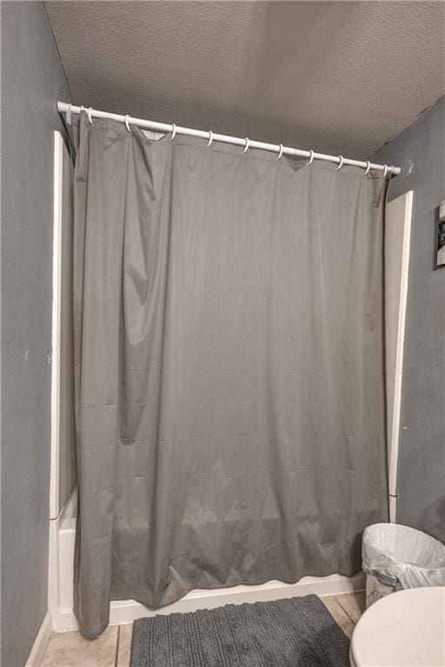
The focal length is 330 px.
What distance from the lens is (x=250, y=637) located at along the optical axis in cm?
138

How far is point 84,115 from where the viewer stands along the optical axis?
4.37ft

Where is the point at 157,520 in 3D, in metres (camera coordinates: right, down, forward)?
(-0.27, 0.79, 1.41)

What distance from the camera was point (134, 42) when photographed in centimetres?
122

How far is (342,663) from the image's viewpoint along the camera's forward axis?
1.30 m

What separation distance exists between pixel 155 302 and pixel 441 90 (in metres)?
1.50

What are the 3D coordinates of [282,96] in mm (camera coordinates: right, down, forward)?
(256, -1018, 1437)

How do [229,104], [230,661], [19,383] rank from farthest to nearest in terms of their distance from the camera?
[229,104] → [230,661] → [19,383]

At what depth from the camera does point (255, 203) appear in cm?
155

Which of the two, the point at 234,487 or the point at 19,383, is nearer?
the point at 19,383

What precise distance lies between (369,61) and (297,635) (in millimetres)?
2309

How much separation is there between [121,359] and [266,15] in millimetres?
1340

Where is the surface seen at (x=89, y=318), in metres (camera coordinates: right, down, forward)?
(-0.53, -0.06, 1.34)

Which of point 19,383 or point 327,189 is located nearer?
point 19,383

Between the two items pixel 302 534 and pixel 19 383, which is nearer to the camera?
pixel 19 383

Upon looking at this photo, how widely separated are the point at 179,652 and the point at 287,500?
0.71 m

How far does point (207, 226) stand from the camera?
59.7 inches

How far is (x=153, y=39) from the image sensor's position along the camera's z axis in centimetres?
120

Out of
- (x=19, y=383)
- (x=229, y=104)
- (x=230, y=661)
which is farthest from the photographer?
(x=229, y=104)

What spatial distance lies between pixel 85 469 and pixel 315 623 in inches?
47.4

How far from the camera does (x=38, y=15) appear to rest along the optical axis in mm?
1055

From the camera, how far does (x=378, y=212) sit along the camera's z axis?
1.68m

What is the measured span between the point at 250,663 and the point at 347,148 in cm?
241
